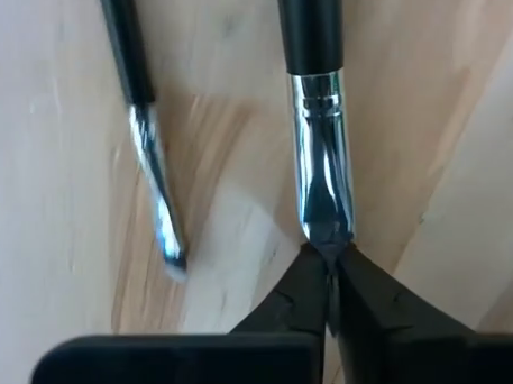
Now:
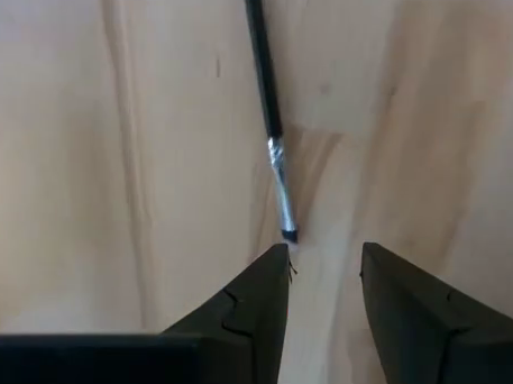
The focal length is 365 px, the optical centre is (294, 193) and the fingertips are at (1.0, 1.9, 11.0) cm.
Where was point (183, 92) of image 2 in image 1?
out of view
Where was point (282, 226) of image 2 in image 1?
[162, 249]
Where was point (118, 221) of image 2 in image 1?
out of view
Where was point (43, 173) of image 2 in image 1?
out of view
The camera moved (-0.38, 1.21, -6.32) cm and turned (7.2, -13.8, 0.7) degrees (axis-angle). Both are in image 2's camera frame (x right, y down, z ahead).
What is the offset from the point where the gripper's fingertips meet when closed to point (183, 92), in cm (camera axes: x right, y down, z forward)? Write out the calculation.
Match in image 1: out of view, so can't triangulate
Estimated depth ≈ 14.1 cm
Right of the camera = (x - centre x) * depth / focal length = (183 - 294) * 14.1 / 365 = -4.3 cm
Down from the camera = (y - centre y) * depth / focal length = (92 - 193) * 14.1 / 365 = -3.9 cm
From the fingertips = (right, down, depth) - fingertips = (-4.3, -3.9, 14.1) - (1.0, 1.9, 11.0) = (-5.3, -5.8, 3.1) cm
Between the fingers? no
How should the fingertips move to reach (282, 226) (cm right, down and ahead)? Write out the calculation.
Match in image 1: (162, 249)
Lens distortion: small
Corrected for the turn = (162, 249) rotated by (-7.2, 13.8, -0.7) degrees = (254, 294)
Shift in y = 294 - 226 = 68 px
Pixels from centre = 294 - 193 = 101 px
Depth = (focal length * move down - pixels from centre * move ahead) / shift = (365 * 1.21 - 101 * (-6.32)) / 68 = (441.65 - (-638.32)) / 68 = 1079.97 / 68 = 15.9 cm
Right of the camera = (x - centre x) * depth / focal length = (282 - 294) * 15.9 / 365 = -0.5 cm
Down from the camera = (y - centre y) * depth / focal length = (226 - 193) * 15.9 / 365 = 1.4 cm
From the fingertips = (right, down, depth) - fingertips = (-0.5, 1.4, 15.9) - (1.0, 1.9, 11.0) = (-1.5, -0.5, 4.9) cm
Between the fingers? no
